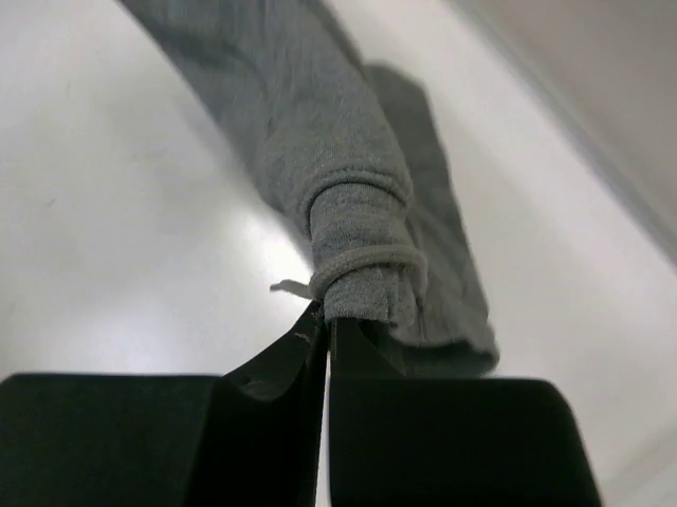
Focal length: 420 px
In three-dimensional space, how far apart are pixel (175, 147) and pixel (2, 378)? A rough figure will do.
approximately 30 centimetres

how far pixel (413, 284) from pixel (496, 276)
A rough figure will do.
approximately 32 centimetres

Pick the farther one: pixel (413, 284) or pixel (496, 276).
pixel (496, 276)

